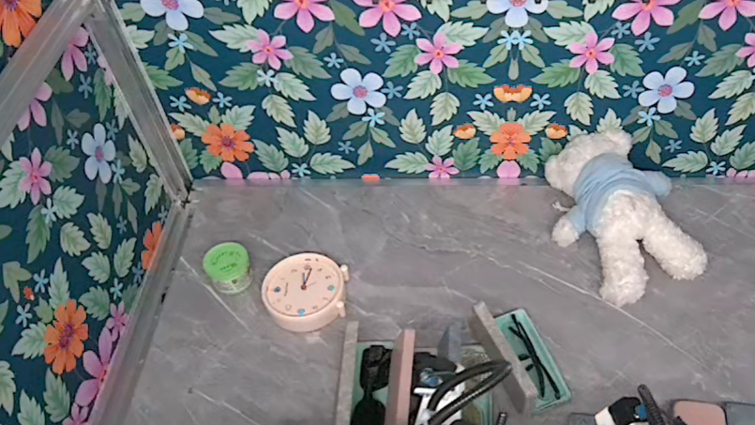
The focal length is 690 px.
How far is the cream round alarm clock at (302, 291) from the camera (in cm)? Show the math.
Edges: (260, 291), (345, 291)
Real size ≈ 13.1 cm
Size in pixels = 345 − 260 = 85 px
Depth = focal length × real size / size in pixels = 690 × 13.1 / 85 = 106.3 cm
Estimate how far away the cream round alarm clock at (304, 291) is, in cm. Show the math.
Edges: (304, 250), (304, 332)
Real size ≈ 13.1 cm
Size in pixels = 332 − 250 = 82 px
Depth = focal length × real size / size in pixels = 690 × 13.1 / 82 = 110.2 cm
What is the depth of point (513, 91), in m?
1.12
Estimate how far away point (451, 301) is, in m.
1.06
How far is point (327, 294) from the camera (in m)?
1.04
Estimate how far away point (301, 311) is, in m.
1.02
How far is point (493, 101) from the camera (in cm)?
113.7
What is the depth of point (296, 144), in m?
1.20
